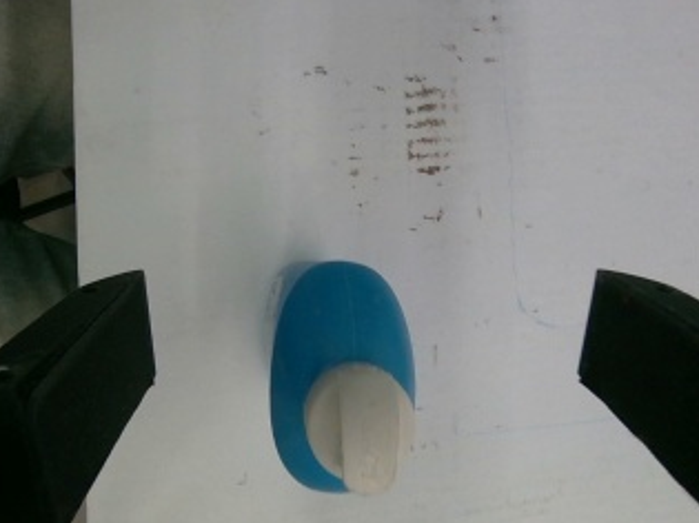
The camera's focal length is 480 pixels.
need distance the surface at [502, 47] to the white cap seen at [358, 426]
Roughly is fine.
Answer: ~32 cm
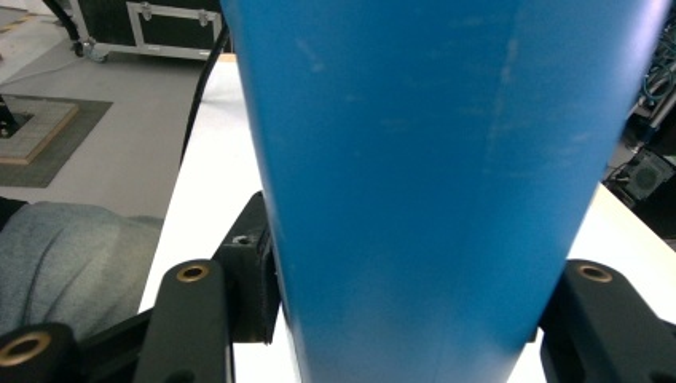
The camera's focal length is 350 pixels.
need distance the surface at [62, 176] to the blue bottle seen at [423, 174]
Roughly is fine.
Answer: ~156 cm
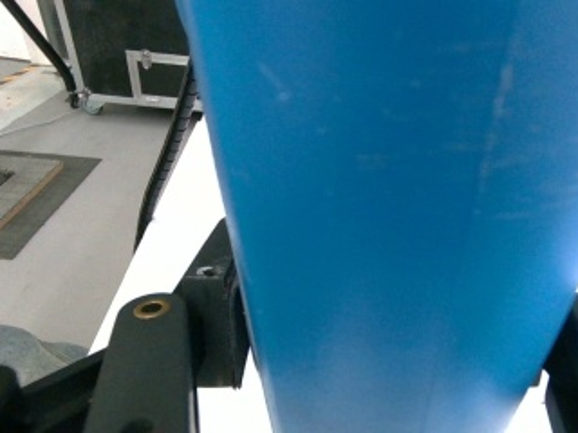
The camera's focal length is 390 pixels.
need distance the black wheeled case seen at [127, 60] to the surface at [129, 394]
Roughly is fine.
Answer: ~192 cm
